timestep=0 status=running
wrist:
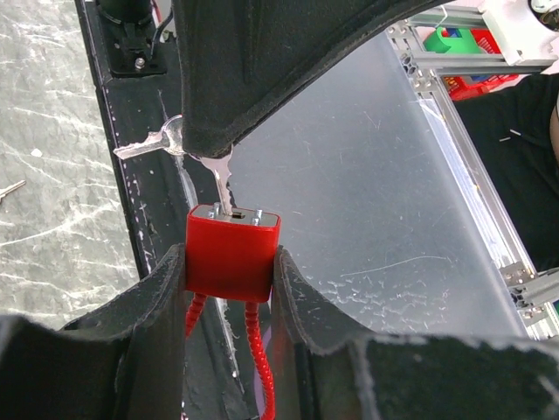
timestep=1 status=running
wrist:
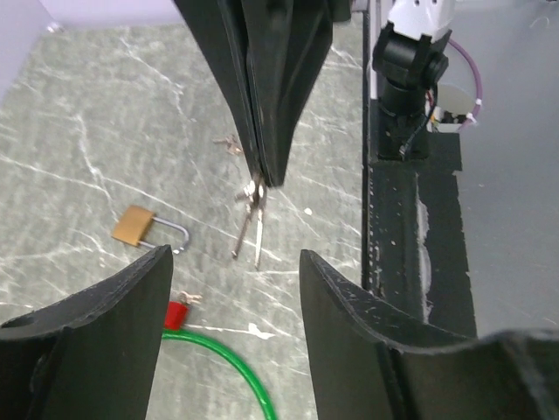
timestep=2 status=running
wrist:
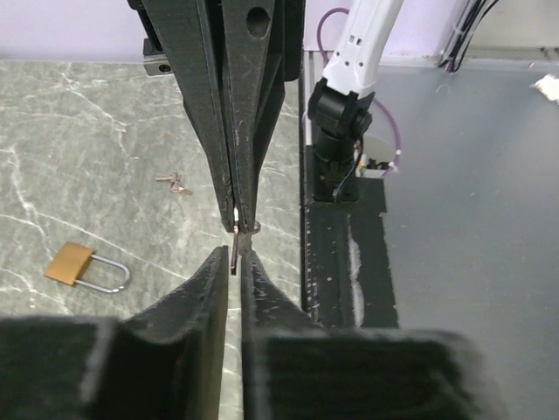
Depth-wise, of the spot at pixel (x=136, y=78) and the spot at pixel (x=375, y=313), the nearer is the spot at pixel (x=375, y=313).
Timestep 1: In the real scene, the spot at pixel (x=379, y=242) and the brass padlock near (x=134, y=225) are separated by 34.5 centimeters, point to point.
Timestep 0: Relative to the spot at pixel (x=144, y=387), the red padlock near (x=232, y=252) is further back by 5.5 centimeters.
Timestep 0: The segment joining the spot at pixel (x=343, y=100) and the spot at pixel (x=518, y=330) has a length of 42.8 centimeters.
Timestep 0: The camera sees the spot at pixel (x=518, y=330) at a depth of 57.5 centimeters.
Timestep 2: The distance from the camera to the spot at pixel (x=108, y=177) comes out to 60.9 centimeters.
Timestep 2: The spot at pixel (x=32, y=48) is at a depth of 79.6 centimeters.
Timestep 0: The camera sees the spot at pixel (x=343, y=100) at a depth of 58.9 centimeters.
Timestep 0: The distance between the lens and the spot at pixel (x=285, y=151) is 50.9 centimeters.
